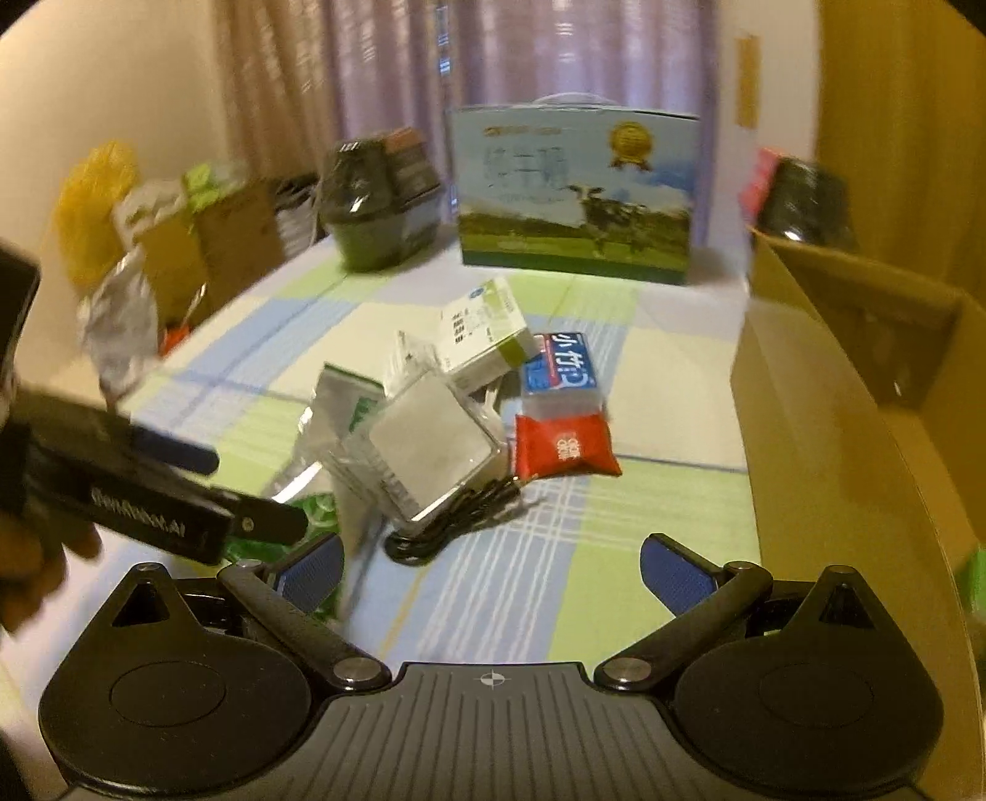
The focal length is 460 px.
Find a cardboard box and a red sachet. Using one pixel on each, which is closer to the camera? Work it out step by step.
Cardboard box: at (830, 471), depth ≈ 14.9 cm
Red sachet: at (559, 446), depth ≈ 28.0 cm
Compare the depths: 14.9 < 28.0
Answer: cardboard box
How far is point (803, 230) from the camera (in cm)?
34.5
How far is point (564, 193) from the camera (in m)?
0.449
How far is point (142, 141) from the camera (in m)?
1.103
